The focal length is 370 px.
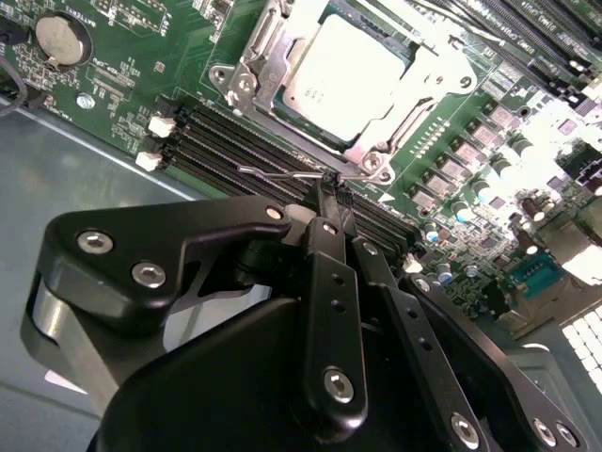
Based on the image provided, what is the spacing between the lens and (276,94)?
0.167m

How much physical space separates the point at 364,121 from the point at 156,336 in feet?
0.433

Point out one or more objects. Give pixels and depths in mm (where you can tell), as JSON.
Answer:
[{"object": "closed cpu cover", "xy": [274, 53], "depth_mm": 155}, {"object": "thin wire locking lever", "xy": [281, 176]}]

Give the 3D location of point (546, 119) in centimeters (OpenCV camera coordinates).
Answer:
(11.3, -4.8, 16.9)

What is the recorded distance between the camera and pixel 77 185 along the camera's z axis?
0.172m

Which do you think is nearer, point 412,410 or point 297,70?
point 412,410

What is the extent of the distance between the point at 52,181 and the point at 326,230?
13.8cm

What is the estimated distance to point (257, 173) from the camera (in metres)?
0.194

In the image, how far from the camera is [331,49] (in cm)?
15.2

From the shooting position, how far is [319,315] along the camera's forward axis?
0.255 feet

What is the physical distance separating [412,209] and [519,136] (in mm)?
61

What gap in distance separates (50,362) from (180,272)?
3.5 centimetres

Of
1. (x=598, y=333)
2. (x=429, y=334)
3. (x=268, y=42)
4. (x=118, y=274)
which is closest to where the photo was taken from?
(x=118, y=274)

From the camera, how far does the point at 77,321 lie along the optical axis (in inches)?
2.64

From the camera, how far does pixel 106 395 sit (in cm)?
6.3

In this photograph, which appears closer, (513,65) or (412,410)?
(412,410)

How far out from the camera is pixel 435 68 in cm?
15.6

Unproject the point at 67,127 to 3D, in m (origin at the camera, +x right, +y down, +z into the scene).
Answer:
(-0.118, -0.049, 0.187)
